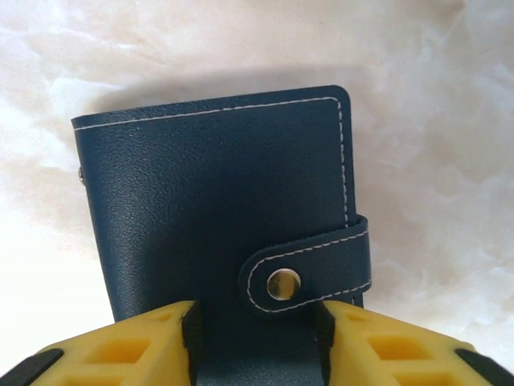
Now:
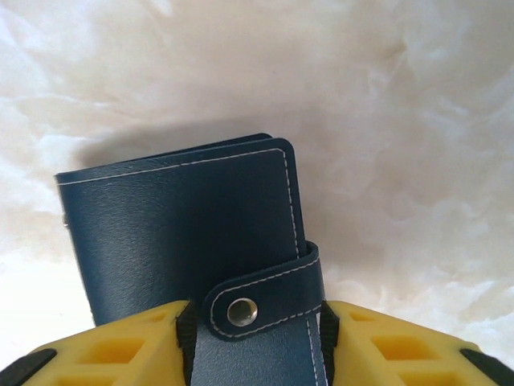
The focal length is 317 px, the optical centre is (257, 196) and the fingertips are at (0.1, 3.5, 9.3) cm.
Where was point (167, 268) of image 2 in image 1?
[200, 230]
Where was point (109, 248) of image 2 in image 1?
[133, 206]
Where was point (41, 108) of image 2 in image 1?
[55, 45]
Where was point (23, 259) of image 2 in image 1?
[25, 222]
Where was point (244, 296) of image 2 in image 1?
[286, 266]
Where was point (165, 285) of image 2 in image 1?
[196, 251]
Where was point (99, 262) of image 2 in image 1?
[120, 222]
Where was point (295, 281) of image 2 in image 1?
[343, 253]
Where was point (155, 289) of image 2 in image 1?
[184, 256]
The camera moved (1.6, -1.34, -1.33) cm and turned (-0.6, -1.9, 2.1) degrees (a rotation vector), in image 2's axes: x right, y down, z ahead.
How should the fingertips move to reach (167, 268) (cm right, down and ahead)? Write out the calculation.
Same point in image 1: (200, 230)
Lens distortion: small
With the camera's turn undone = (200, 230) rotated by (0.6, 1.9, -2.1) degrees = (212, 228)
Shift in x = 212 - 167 = 45 px
Pixels from centre = 212 - 257 = -45 px
Depth = (focal length · move right - pixels from centre · move ahead) / shift = (317 · 1.6 - (-45) · (-1.33)) / 45 = (507.2 - 59.85) / 45 = 447.35 / 45 = 9.9 cm
Right of the camera = (x - centre x) · depth / focal length = (167 - 257) · 9.9 / 317 = -2.8 cm
Down from the camera = (y - centre y) · depth / focal length = (268 - 196) · 9.9 / 317 = 2.2 cm
From the fingertips = (right, down, depth) - fingertips = (-2.8, 2.2, 9.9) - (0.1, 3.5, 9.3) = (-2.9, -1.3, 0.6) cm
Between the fingers? maybe
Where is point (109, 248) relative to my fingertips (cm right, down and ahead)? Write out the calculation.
Same point in image 1: (133, 206)
Lens distortion: small
With the camera's turn undone = (133, 206) rotated by (0.6, 1.9, -2.1) degrees = (145, 207)
Shift in y = 207 - 248 = -41 px
Pixels from centre = 207 - 196 = 11 px
Depth = (focal length · move down - pixels from centre · move ahead) / shift = (317 · (-1.34) - 11 · (-1.33)) / (-41) = (-424.78 - (-14.63)) / (-41) = -410.15 / (-41) = 10.0 cm
Right of the camera = (x - centre x) · depth / focal length = (109 - 257) · 10.0 / 317 = -4.7 cm
Down from the camera = (y - centre y) · depth / focal length = (248 - 196) · 10.0 / 317 = 1.6 cm
From the fingertips = (right, down, depth) - fingertips = (-4.7, 1.6, 10.0) - (0.1, 3.5, 9.3) = (-4.8, -1.9, 0.7) cm
Between the fingers? maybe
